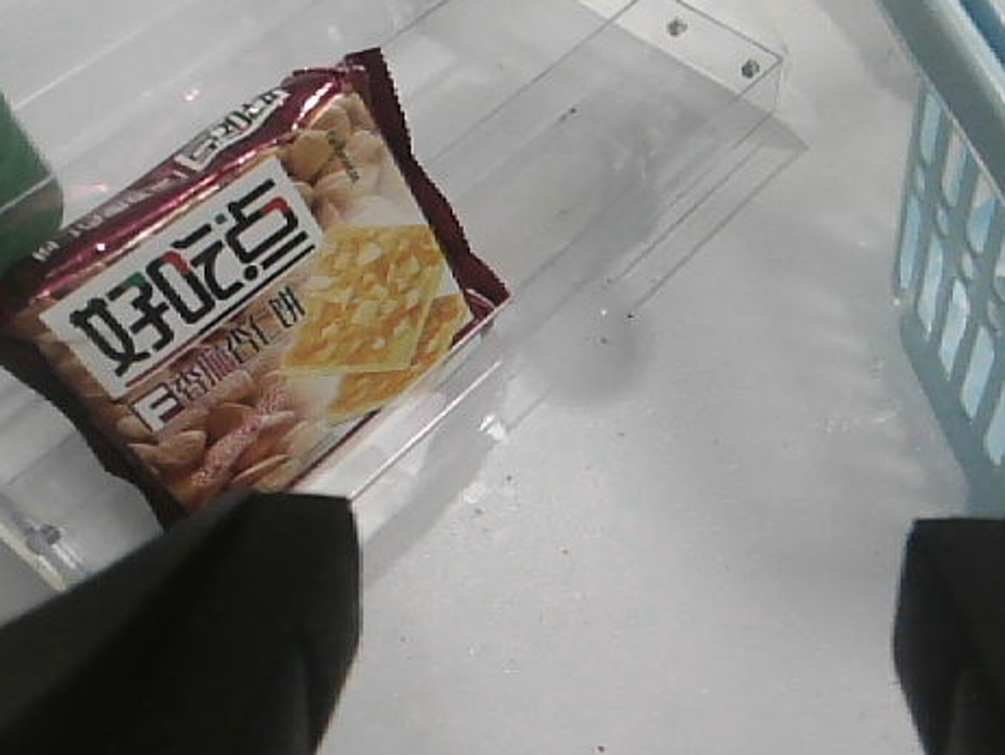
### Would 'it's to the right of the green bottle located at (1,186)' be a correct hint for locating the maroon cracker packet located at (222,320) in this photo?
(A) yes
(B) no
A

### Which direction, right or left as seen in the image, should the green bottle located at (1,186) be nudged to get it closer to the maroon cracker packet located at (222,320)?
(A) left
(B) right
B

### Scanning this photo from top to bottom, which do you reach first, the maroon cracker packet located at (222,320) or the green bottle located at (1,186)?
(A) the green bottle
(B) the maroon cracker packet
A

